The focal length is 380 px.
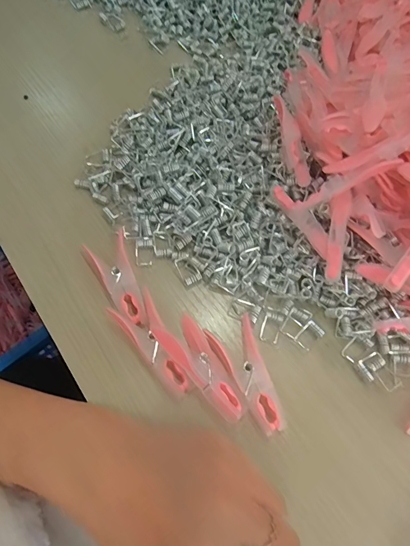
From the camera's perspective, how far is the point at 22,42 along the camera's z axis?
0.854 meters

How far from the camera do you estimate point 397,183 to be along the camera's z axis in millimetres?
286

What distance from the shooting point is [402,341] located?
277 mm

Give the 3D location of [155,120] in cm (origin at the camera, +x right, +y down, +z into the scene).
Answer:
(-4.6, -14.0, 34.6)

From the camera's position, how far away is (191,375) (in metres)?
0.244

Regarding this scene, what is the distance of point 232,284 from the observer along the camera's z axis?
0.287 meters

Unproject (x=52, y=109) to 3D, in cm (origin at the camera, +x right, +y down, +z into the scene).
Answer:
(-38.6, -41.3, 94.8)

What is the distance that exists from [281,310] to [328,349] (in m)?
0.043

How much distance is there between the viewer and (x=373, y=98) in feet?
0.934

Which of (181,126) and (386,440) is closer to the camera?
(386,440)

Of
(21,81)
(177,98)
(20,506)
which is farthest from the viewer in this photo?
(21,81)

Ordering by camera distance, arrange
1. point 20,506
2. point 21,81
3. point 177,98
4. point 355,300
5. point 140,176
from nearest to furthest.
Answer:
point 20,506 → point 355,300 → point 140,176 → point 177,98 → point 21,81

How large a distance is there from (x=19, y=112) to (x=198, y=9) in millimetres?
619

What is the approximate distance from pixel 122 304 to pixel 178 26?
33.4cm

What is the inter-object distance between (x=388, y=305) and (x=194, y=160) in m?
0.194

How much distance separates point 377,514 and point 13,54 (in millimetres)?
1066

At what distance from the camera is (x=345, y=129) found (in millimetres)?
284

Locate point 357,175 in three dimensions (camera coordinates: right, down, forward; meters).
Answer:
(0.110, -0.070, 0.273)

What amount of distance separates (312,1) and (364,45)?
109mm

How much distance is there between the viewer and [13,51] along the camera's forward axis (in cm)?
86.8

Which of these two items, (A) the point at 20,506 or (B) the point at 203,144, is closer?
(A) the point at 20,506

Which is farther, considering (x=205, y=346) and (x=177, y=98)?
(x=177, y=98)

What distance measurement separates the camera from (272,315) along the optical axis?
0.280 m
